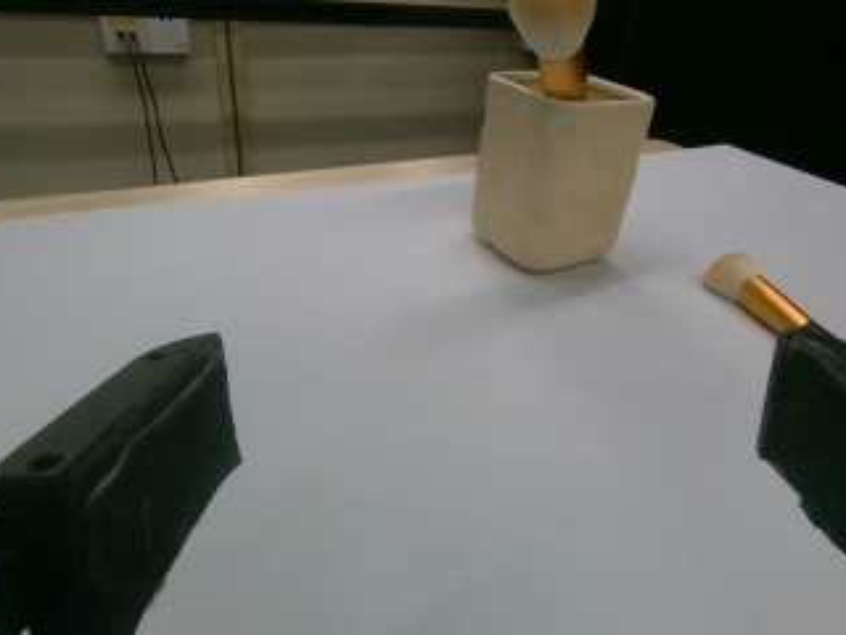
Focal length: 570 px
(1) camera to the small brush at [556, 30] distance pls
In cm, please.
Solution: About 27.4 cm.
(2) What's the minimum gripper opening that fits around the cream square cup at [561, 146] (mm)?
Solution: About 96 mm.
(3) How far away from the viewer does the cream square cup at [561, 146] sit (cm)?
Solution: About 31.9 cm.
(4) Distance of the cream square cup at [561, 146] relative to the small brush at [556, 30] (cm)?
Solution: About 6.3 cm.
